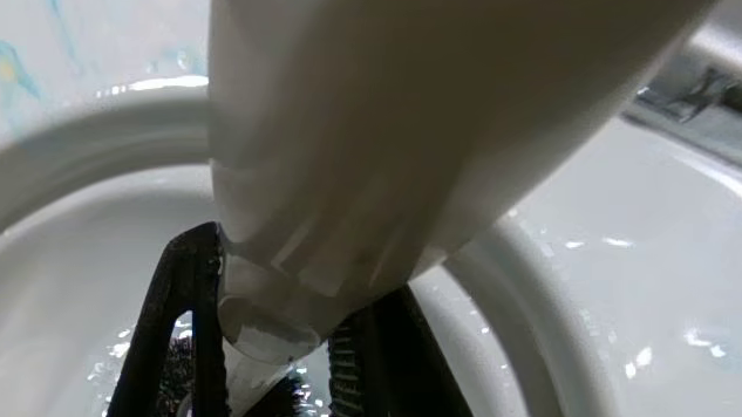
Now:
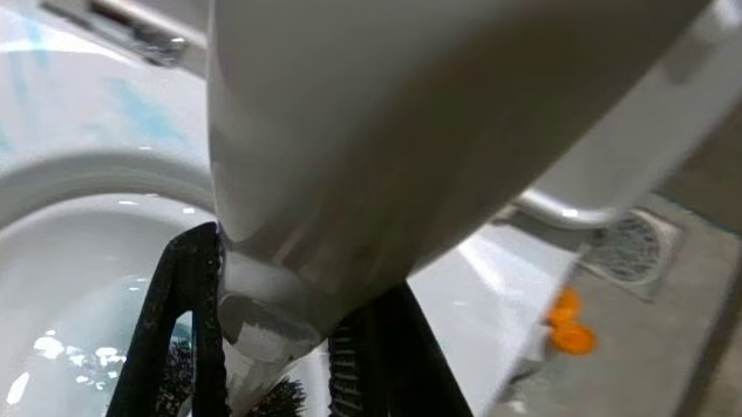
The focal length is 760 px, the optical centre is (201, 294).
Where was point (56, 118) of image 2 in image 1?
[115, 39]
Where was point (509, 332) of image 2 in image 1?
out of view
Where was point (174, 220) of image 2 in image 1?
hidden
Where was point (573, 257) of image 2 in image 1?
out of view
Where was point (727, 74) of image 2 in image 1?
out of view
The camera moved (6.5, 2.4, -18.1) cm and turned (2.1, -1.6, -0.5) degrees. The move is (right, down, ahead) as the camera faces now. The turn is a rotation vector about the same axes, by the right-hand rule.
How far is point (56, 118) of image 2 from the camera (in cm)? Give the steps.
In image 1: (115, 39)
Lens distortion: small
Corrected for the turn = (115, 39) rotated by (-2.1, 1.6, 0.5) degrees = (139, 70)
Parallax in x = 139 − 56 = 83 px
Pixels from centre = 139 − 201 = -62 px
Depth = (focal length × move right − pixels from centre × move ahead) / parallax = (760 × 6.5 − (-62) × (-18.1)) / 83 = (4940 − 1122.2) / 83 = 3817.8 / 83 = 46.0 cm
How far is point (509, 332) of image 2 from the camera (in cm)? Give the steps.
In image 1: out of view, so can't triangulate
Depth ≈ 41.7 cm
